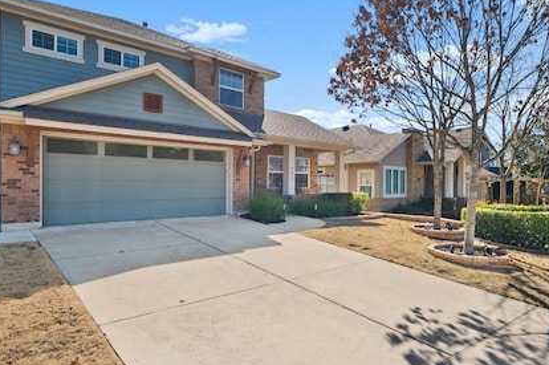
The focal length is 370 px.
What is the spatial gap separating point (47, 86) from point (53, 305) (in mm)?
8638

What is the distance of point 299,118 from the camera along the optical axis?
65.7 ft

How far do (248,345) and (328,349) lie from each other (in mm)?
837

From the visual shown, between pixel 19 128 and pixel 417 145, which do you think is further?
pixel 417 145

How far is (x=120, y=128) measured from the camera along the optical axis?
10132 millimetres

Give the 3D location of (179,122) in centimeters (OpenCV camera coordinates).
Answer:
(-292, -187, 1192)

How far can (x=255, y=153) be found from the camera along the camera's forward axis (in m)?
15.6

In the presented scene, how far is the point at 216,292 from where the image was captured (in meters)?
5.45

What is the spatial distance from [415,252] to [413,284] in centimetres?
246

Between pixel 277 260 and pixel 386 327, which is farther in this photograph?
pixel 277 260

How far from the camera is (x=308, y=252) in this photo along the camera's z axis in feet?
26.6

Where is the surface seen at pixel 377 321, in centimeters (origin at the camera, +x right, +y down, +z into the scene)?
(131, 176, 454)

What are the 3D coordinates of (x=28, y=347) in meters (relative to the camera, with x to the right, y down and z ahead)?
(-2.31, 1.56, 3.70)

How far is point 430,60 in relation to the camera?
8.96 metres

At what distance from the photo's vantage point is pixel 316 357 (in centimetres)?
366

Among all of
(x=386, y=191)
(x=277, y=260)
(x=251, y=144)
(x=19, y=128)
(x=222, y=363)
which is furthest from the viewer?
(x=386, y=191)

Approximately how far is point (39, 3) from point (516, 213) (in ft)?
51.4

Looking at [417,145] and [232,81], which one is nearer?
[232,81]

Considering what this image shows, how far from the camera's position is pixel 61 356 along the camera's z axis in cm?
356

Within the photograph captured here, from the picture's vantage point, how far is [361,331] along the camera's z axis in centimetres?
427

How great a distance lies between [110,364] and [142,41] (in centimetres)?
1170

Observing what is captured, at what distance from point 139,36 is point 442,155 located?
11022mm

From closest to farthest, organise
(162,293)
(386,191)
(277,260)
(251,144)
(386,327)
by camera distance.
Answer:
(386,327)
(162,293)
(277,260)
(251,144)
(386,191)
